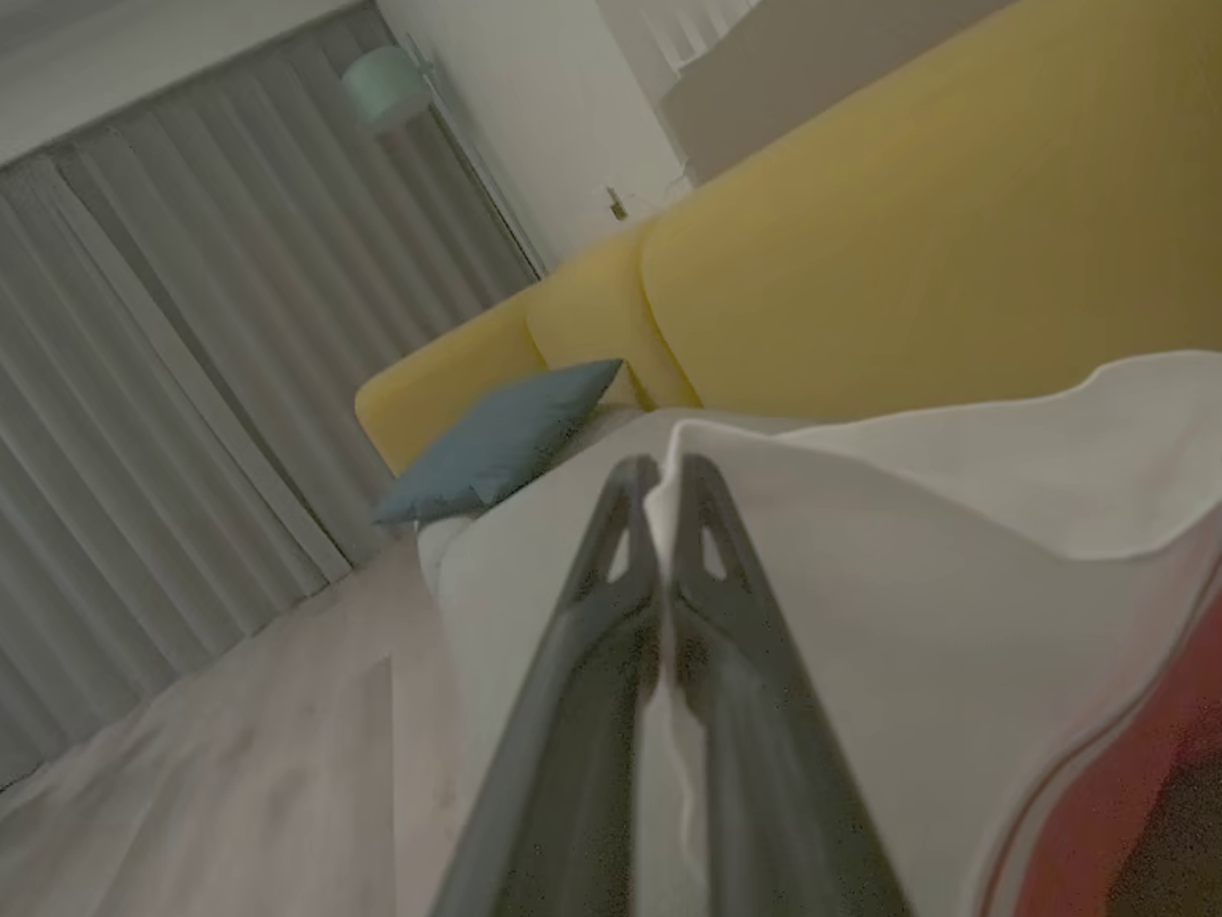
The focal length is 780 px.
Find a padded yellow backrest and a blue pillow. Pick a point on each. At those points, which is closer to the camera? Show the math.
Padded yellow backrest: pixel (1187, 161), depth ≈ 48.5 cm
Blue pillow: pixel (494, 452), depth ≈ 153.3 cm
Depths: 48.5 < 153.3
Closer: padded yellow backrest
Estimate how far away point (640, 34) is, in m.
1.70
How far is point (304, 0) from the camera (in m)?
3.19
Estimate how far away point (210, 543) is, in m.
3.21
